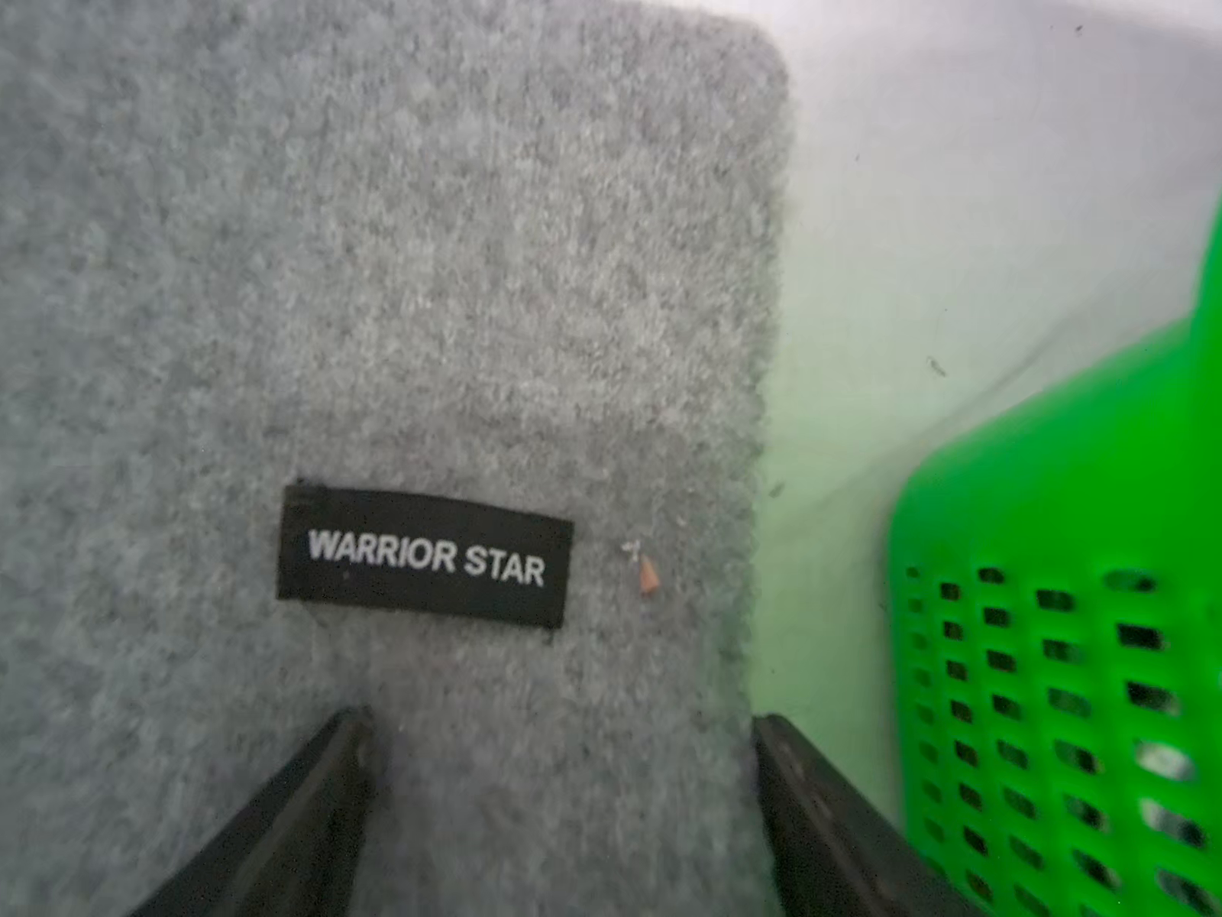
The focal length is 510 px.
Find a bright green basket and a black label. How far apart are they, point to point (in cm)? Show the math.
Bright green basket: pixel (1100, 539), depth ≈ 7.4 cm
Black label: pixel (382, 549), depth ≈ 9.8 cm
Difference across the image ≈ 11.3 cm
Depth difference = 9.8 − 7.4 = 2.4 cm
Total distance = √(difference across the image² + depth difference²) = √(11.3² + 2.4²) = 11.6 cm
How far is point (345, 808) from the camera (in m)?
0.084
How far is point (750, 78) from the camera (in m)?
0.125
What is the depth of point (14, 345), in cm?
9.5
